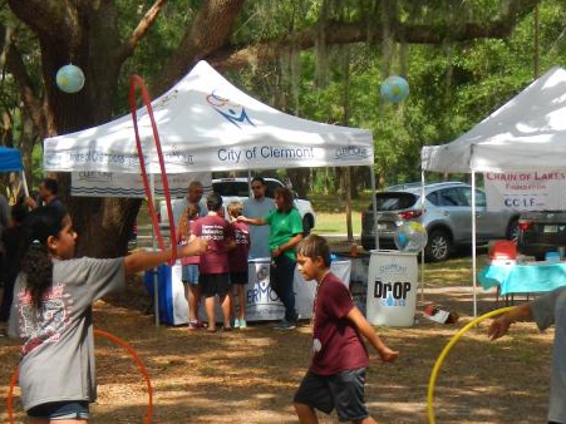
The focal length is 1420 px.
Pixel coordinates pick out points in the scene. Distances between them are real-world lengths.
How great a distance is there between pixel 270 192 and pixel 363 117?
99.9 feet

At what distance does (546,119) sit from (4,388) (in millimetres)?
8310

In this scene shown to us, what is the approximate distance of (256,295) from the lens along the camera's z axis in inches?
685

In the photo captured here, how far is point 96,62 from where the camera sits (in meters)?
19.4

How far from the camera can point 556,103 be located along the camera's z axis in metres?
18.2

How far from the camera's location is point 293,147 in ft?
53.4

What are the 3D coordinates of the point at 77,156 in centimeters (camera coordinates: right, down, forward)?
(-234, -63, 1618)

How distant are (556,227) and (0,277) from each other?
40.2 ft

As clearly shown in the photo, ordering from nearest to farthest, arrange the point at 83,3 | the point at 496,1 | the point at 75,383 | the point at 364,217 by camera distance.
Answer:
the point at 75,383 < the point at 83,3 < the point at 496,1 < the point at 364,217

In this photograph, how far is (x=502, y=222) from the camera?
29.7m

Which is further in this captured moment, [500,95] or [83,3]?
[500,95]

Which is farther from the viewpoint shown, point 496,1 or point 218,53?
point 496,1

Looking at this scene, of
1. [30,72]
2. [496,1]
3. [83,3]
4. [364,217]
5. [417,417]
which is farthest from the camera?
[30,72]

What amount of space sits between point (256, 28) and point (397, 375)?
1884 centimetres

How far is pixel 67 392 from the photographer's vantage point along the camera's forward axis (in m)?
6.36

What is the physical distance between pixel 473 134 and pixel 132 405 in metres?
7.59

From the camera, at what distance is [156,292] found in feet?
54.4

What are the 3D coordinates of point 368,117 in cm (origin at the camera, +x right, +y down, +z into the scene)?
(347, -384, 5802)

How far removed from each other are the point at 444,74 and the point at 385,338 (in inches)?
428

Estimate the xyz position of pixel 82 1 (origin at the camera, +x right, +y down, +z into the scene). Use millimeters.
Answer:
(-2691, -2810, 19174)

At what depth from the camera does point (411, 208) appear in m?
28.3

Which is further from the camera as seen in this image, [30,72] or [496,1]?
[30,72]

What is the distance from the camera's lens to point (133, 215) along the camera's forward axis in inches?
780
